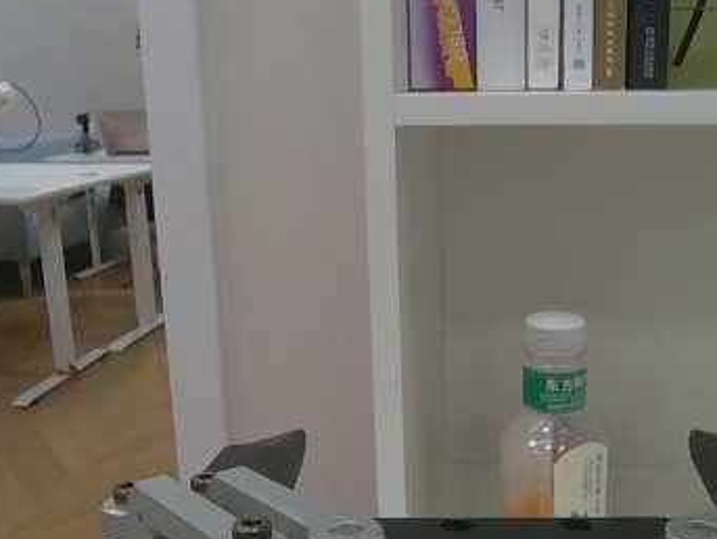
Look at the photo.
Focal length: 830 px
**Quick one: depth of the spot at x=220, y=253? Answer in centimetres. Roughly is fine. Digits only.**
78

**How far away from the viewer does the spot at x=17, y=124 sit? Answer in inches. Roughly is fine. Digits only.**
183

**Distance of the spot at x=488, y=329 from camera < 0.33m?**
no

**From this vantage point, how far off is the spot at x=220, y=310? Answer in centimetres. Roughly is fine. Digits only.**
79

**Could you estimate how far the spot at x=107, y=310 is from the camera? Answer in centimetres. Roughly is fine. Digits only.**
402

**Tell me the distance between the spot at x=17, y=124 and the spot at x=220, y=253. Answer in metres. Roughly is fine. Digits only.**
4.30

